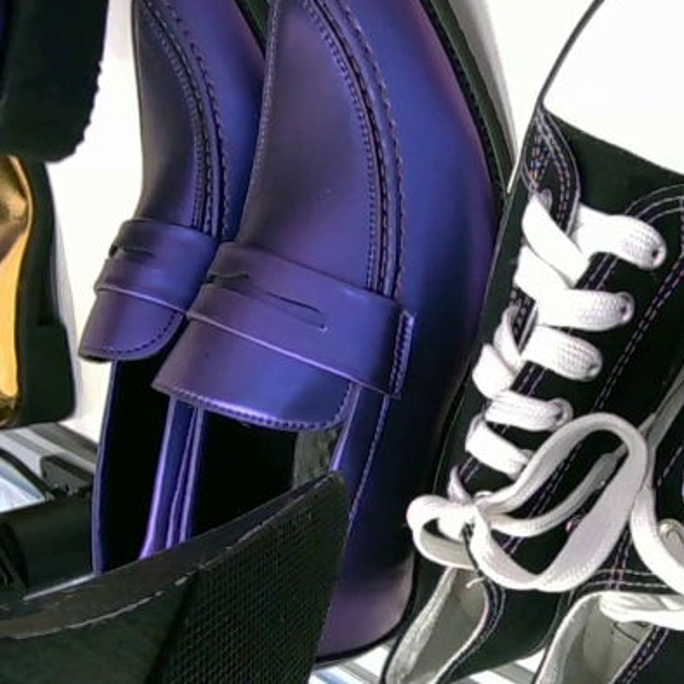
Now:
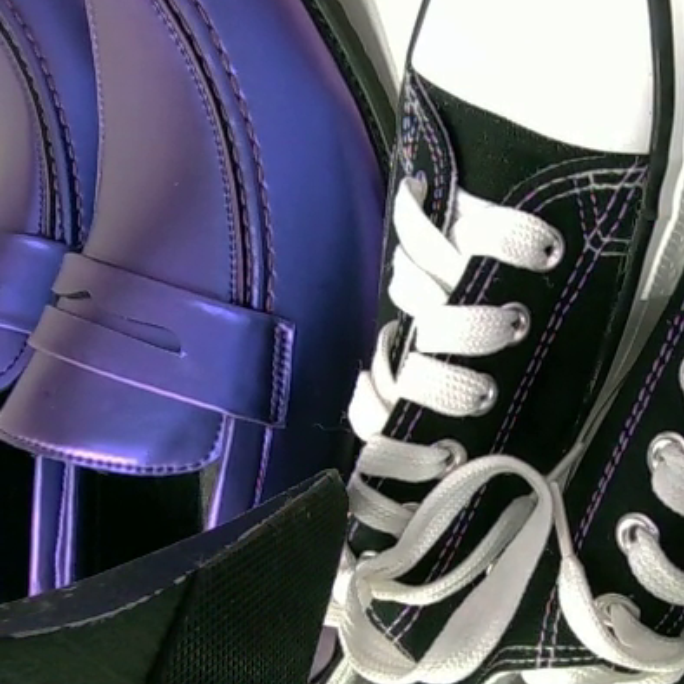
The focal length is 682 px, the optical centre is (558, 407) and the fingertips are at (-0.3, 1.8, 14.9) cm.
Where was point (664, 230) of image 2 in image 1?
out of view
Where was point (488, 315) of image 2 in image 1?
[606, 299]
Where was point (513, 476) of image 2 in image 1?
[607, 433]
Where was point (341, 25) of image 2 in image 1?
[473, 72]
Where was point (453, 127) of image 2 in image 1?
[580, 156]
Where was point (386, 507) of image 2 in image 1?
[507, 451]
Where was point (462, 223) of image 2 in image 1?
[584, 229]
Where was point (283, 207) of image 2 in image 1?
[415, 215]
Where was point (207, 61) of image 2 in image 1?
[369, 94]
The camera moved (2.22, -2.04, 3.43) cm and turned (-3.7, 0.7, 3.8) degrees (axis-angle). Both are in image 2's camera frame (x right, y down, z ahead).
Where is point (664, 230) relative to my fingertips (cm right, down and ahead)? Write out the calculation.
In image 1: out of view, so can't triangulate
Estimated depth: about 14.8 cm
Right of the camera = (x - centre x) * depth / focal length = (664 - 558) * 14.8 / 682 = 2.3 cm
Down from the camera = (y - centre y) * depth / focal length = (230 - 407) * 14.8 / 682 = -3.8 cm
Offset = (right, down, depth) - fingertips = (2.3, -3.8, 14.8) - (-0.3, 1.8, 14.9) = (2.6, -5.6, -0.1) cm
Is that point where the fingertips would close? no
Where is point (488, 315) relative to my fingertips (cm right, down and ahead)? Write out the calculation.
In image 1: (606, 299)
Lens distortion: small
Corrected for the turn = (606, 299) rotated by (3.7, -0.7, -3.8) degrees = (589, 251)
Parallax in x = 589 - 488 = 101 px
Pixels from centre = 589 - 558 = 31 px
Depth = (focal length * move right - pixels from centre * move ahead) / parallax = (682 * 2.22 - 31 * 3.43) / 101 = (1514.04 - 106.33) / 101 = 1407.71 / 101 = 13.9 cm
Right of the camera = (x - centre x) * depth / focal length = (488 - 558) * 13.9 / 682 = -1.4 cm
Down from the camera = (y - centre y) * depth / focal length = (315 - 407) * 13.9 / 682 = -1.9 cm
Offset = (right, down, depth) - fingertips = (-1.4, -1.9, 13.9) - (-0.3, 1.8, 14.9) = (-1.1, -3.7, -1.0) cm
Is that point where the fingertips would close? no
